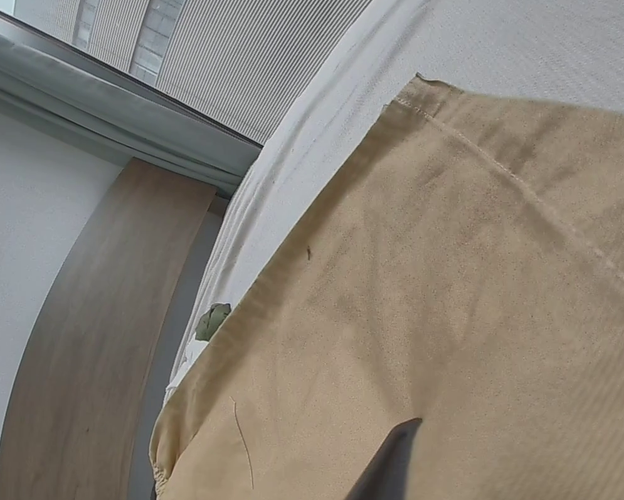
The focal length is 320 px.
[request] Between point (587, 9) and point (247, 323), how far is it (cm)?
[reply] 27.8 cm.
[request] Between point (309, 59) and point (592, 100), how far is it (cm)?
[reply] 117.7 cm.
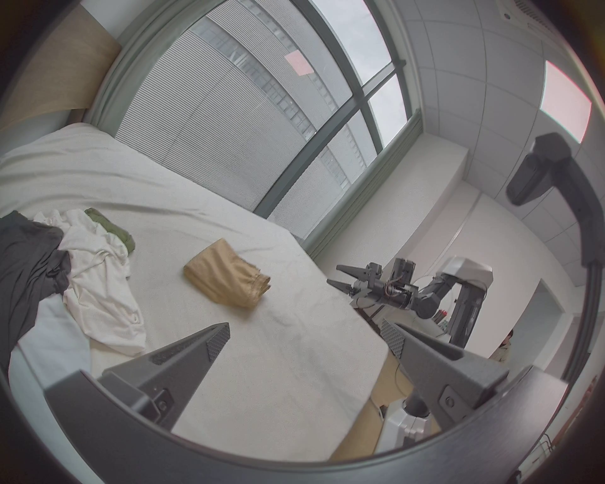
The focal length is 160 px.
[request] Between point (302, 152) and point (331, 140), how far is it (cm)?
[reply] 33.0 cm.
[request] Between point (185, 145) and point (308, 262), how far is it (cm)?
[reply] 130.3 cm.
